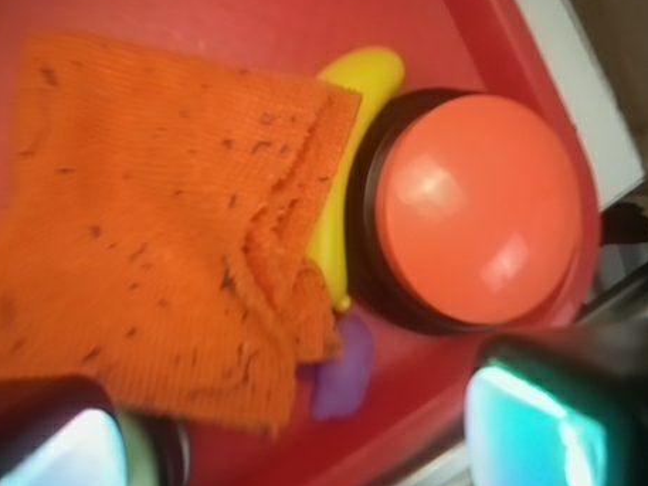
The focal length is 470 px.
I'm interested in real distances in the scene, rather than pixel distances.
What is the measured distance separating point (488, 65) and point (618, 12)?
7.3cm

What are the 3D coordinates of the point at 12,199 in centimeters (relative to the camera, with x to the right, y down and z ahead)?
(-8.4, -1.2, 11.9)

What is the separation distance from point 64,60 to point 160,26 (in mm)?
35

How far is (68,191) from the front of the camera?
12.4 cm

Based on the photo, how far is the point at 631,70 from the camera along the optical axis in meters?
0.20

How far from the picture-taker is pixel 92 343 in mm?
115

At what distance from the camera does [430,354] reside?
0.582ft

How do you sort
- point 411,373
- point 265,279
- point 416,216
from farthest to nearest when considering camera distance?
point 411,373
point 416,216
point 265,279

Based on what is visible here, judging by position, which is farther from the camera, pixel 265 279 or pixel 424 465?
pixel 424 465

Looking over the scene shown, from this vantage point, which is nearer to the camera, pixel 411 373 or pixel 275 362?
pixel 275 362

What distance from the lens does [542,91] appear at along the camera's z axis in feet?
0.56

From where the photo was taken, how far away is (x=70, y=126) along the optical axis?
126mm

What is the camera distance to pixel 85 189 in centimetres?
12.7

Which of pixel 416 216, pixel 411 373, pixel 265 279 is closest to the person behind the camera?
pixel 265 279

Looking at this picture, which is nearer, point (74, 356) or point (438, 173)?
point (74, 356)

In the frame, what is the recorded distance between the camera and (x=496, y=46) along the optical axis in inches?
6.79

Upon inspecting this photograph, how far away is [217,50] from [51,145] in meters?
0.06

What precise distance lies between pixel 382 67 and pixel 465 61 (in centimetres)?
5.0

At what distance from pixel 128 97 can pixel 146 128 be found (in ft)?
0.05

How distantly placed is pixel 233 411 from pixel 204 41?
0.12 metres

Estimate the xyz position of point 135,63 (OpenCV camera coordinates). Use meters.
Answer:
(-0.055, -0.053, 0.133)

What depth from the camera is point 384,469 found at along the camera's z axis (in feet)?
0.52

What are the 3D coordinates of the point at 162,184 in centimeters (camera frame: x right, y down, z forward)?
(-4.3, -1.6, 12.3)
